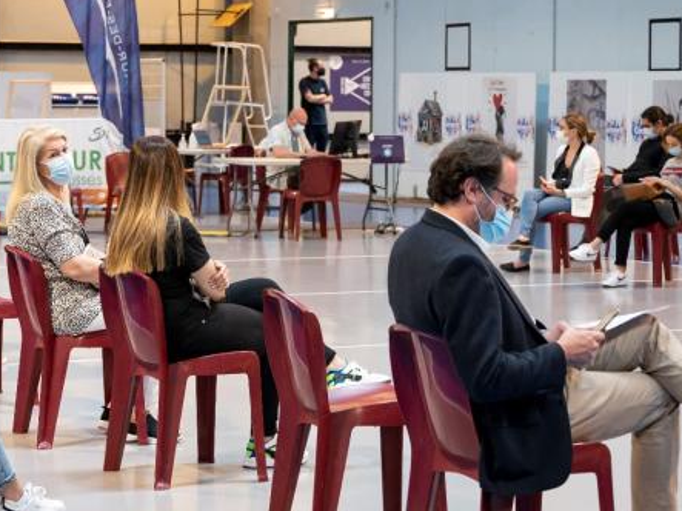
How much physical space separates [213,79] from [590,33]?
7613mm

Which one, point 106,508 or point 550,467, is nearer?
point 550,467

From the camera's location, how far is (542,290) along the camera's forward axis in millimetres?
11825

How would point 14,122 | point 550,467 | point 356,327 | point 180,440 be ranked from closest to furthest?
point 550,467
point 180,440
point 356,327
point 14,122

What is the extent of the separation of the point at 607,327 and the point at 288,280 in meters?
8.03

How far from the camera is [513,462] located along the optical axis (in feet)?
13.6

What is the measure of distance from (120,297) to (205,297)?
0.29 meters

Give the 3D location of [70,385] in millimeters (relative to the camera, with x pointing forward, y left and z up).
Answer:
(7786, 1210, -583)

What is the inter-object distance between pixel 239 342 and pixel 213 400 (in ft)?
1.36

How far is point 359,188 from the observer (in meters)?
22.5

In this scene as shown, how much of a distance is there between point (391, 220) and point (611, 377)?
508 inches

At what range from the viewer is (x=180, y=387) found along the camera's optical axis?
18.9 feet

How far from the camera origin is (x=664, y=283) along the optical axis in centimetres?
1220

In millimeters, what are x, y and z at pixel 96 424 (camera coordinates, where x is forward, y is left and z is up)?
(6861, 961, -664)

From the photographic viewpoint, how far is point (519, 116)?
60.6 ft

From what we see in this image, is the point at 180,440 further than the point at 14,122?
No

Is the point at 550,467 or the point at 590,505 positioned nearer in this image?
the point at 550,467

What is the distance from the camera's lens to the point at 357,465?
6109 millimetres

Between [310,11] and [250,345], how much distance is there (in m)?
17.3

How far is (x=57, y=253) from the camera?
6.48m

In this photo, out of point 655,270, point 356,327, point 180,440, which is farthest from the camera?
point 655,270

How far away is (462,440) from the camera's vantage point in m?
4.32

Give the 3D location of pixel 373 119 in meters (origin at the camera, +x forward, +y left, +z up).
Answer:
(21.59, -0.40, 1.68)
